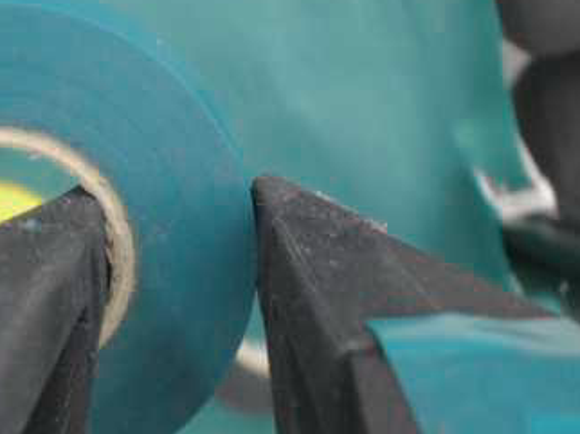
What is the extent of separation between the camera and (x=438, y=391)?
8.8cm

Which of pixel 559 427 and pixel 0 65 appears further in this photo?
pixel 0 65

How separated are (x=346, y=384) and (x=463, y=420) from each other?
12 mm

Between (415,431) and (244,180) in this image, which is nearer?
(415,431)

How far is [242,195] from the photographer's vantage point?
0.489ft

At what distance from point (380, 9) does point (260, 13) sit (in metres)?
0.04

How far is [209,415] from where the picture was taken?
37.6 centimetres

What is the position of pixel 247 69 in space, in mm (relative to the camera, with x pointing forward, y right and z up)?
(365, -13, 47)

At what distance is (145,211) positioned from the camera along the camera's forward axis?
0.15 m

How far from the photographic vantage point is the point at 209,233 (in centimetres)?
15.0

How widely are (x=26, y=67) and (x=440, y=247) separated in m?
0.25

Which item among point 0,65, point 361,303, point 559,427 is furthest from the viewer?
point 0,65

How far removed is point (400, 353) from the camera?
0.300 ft

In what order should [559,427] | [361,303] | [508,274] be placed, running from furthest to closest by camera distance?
1. [508,274]
2. [361,303]
3. [559,427]

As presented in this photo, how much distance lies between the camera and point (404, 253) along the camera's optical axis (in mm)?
125

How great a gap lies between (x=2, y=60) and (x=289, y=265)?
4.5cm

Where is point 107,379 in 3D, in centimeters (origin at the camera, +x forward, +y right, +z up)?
(15.4, -2.5, -2.2)

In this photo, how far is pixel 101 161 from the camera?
0.473 ft

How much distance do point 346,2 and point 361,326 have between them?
27.8 cm

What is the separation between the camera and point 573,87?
27.42 inches

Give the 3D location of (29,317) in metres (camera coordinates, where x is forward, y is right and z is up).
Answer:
(0.103, -0.023, -0.009)
